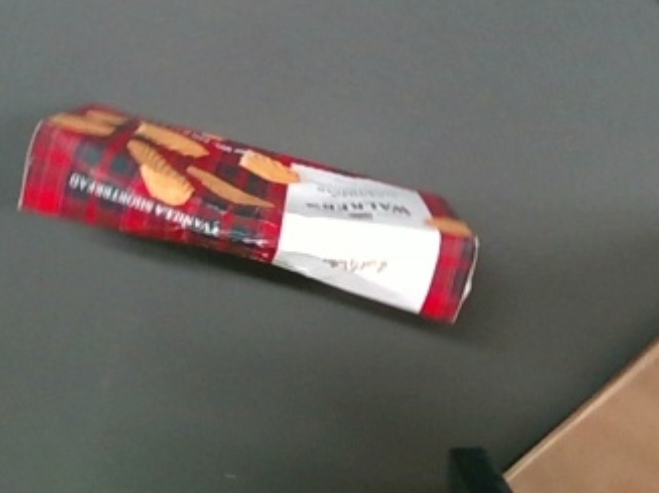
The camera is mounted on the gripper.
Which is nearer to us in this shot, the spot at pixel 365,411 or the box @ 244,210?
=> The box @ 244,210.
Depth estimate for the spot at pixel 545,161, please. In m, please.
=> Somewhere near 0.456 m.
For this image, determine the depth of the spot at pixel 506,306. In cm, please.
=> The depth is 47.5 cm.
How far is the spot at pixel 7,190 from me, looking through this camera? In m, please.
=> 0.445 m.
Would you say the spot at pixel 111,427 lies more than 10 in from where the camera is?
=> Yes
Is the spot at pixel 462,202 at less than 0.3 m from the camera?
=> No
